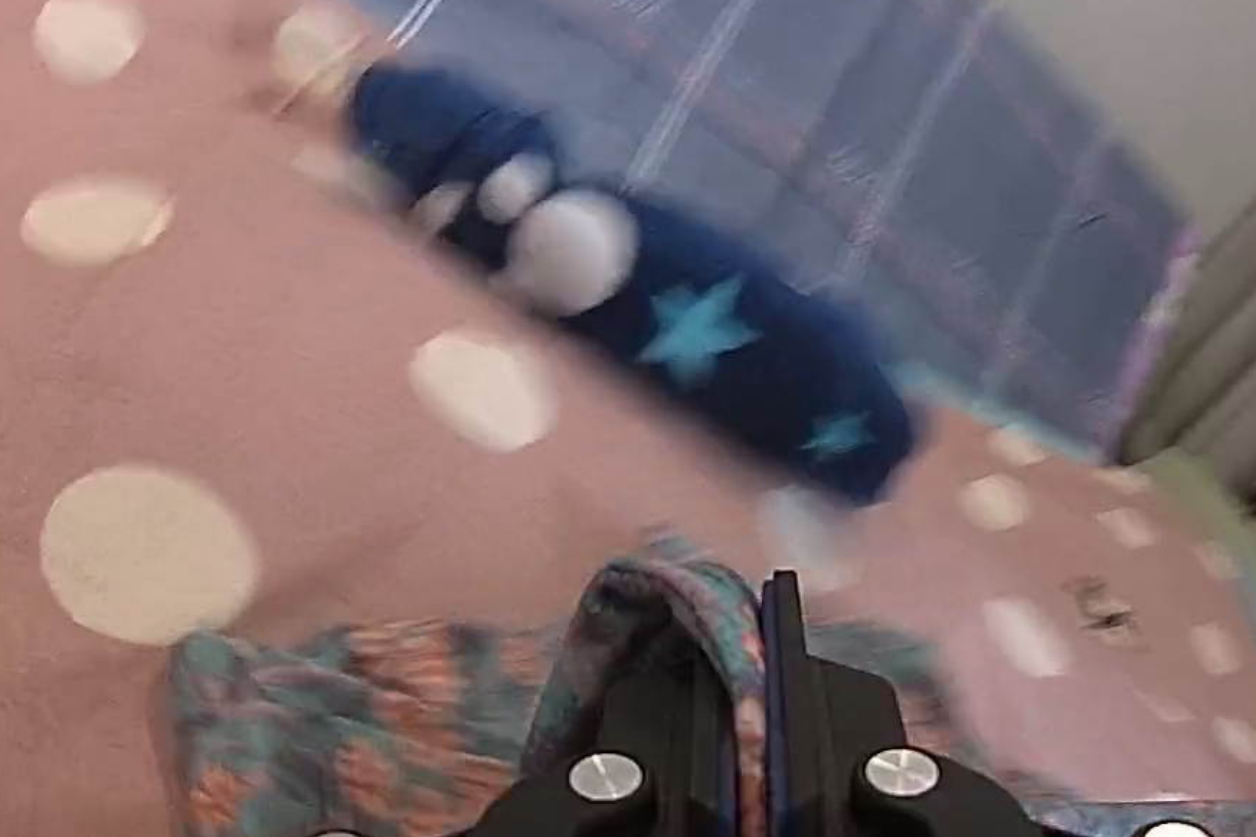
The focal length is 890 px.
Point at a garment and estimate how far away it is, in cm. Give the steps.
Pixel: (680, 301)
Edges: (587, 342), (672, 208)
Apparent size = √((672 - 587)² + (342 - 208)²) = 159 px
True size ≈ 8.5 cm
Depth = focal length × true size / apparent size = 890 × 8.5 / 159 = 47.6 cm
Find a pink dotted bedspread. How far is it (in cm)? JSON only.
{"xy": [25, 359], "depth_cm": 22.3}
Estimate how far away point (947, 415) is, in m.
1.054
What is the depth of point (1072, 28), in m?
1.357
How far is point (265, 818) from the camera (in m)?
0.172
